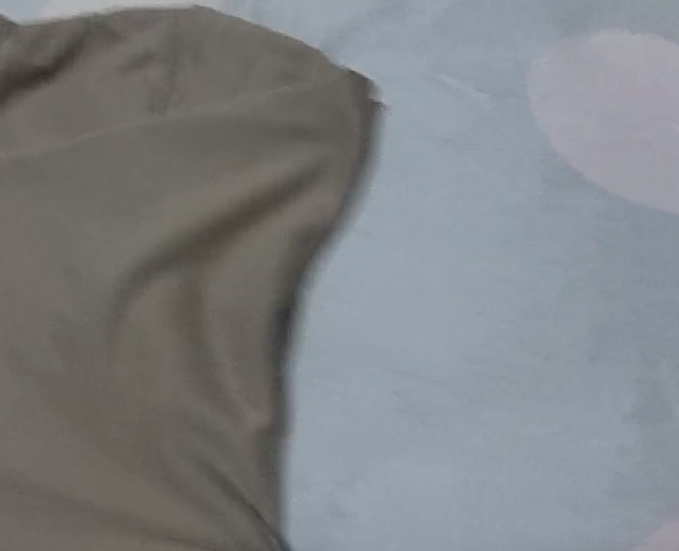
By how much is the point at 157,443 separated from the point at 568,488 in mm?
102

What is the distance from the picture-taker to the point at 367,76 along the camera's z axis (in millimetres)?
220

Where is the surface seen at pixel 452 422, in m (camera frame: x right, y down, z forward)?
(0.028, 0.036, 0.174)

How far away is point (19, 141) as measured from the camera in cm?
22.1

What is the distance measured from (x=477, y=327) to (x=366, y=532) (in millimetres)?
59

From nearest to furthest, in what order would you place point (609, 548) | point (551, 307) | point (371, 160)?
point (609, 548) → point (551, 307) → point (371, 160)

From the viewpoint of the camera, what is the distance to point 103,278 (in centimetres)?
19.2

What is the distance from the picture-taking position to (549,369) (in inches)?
6.99

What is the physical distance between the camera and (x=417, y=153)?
207 mm

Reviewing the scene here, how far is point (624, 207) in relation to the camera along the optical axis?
0.194 m

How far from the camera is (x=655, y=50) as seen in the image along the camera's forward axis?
0.218m

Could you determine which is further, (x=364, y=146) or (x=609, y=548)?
(x=364, y=146)

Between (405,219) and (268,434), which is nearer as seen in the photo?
(268,434)

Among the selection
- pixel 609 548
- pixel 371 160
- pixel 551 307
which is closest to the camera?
pixel 609 548

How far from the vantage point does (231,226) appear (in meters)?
0.194

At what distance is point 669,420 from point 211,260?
0.418 feet

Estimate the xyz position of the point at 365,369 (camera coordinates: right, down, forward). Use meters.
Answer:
(0.007, 0.024, 0.182)

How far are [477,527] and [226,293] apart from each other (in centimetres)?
8.7

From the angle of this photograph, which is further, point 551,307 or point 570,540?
point 551,307

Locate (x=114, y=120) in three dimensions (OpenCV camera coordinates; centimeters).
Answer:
(-6.9, -5.1, 21.7)

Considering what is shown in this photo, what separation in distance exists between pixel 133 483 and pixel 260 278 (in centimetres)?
6.2

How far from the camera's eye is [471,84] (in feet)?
0.709

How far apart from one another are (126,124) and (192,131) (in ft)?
0.078
